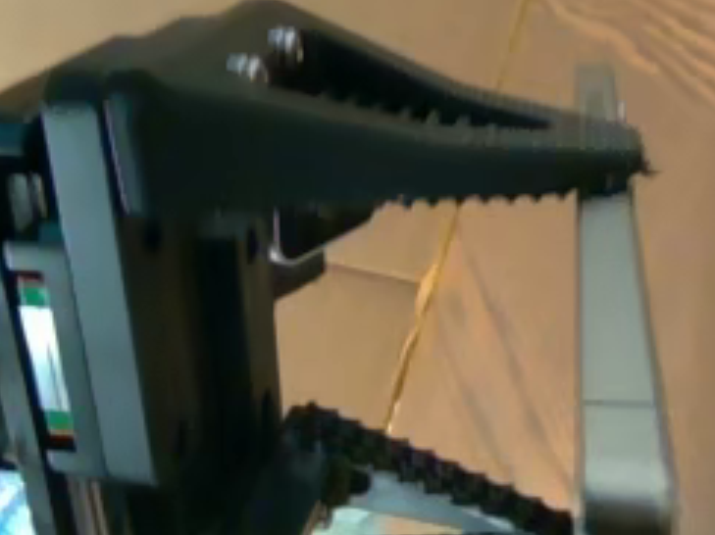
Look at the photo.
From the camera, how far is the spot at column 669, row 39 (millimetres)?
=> The depth is 455 mm.
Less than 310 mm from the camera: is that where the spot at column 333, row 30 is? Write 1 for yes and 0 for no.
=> 1
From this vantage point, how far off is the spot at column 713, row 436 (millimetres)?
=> Estimated at 342 mm.
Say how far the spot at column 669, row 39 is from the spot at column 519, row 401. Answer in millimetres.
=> Roughly 211 mm.
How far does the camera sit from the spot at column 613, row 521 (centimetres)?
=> Close to 8.4 cm.
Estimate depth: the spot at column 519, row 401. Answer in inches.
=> It's roughly 21.2 in from the lens.
